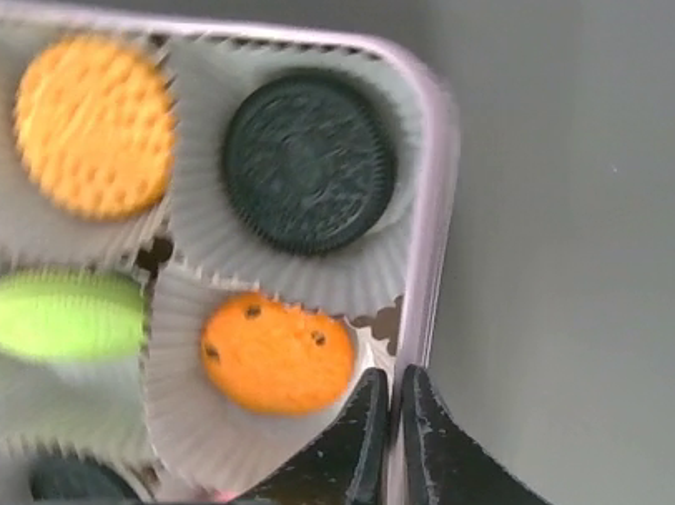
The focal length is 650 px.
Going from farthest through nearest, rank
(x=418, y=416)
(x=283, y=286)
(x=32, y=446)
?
(x=32, y=446), (x=283, y=286), (x=418, y=416)

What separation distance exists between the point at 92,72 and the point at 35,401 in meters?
0.093

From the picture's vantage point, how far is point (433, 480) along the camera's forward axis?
0.267 ft

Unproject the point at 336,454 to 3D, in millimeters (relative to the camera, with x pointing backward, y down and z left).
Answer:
(-93, 29, 0)

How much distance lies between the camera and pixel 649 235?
171 mm

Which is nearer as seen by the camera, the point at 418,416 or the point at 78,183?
the point at 418,416

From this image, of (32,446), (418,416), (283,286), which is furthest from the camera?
(32,446)

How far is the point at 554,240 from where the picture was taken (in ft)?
0.581

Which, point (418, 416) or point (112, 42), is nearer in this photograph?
point (418, 416)

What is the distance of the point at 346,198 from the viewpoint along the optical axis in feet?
0.540

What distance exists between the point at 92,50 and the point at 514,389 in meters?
0.145

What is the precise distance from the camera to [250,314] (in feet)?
0.581

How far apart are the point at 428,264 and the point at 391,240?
0.012 m

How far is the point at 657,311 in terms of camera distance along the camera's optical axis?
0.570 ft

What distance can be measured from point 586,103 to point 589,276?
0.047 m

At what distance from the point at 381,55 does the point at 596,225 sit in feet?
0.243

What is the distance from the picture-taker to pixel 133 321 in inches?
6.95

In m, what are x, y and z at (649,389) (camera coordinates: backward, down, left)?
(-0.178, 0.040, -0.091)

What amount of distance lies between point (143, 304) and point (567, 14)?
13.4cm

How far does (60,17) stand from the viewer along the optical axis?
0.173 meters

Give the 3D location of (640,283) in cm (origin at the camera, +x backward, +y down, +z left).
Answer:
(-17.4, 0.8, -8.5)

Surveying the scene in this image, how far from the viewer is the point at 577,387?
7.23 inches
